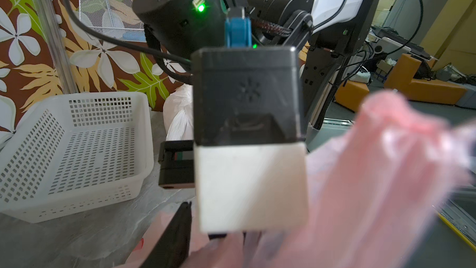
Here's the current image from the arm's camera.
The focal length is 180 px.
Operator: State the lateral offset of the white bag at (177, 108) with respect to the gripper tips.
Robot: left: 12.5 cm
Operator: find the forward offset of the white bag at (177, 108) from the fingertips along the gripper's pointing direction
Robot: 38.1 cm
